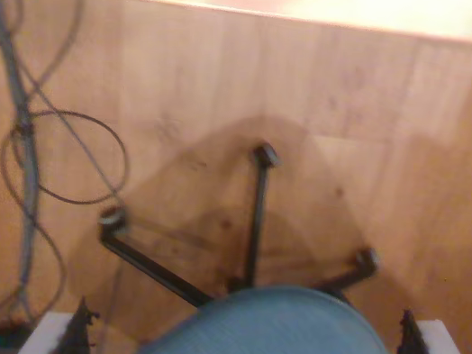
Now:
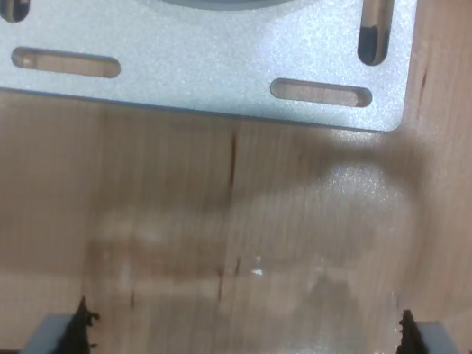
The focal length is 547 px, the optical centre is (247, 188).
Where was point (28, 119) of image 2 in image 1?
out of view
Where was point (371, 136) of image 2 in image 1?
out of view
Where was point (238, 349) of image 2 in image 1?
out of view
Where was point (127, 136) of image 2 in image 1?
out of view
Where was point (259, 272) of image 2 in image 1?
out of view
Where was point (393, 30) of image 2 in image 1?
out of view
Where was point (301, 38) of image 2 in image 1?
out of view
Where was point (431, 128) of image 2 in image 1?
out of view
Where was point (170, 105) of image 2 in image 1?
out of view
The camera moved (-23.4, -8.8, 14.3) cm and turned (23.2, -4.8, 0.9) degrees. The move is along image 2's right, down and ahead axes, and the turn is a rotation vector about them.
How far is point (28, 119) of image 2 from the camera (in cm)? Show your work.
Same point in image 1: out of view, so can't triangulate
Depth by eye ≈ 17.0 cm
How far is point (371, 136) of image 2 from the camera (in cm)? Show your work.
Same point in image 1: out of view, so can't triangulate
Depth by eye ≈ 17.7 cm
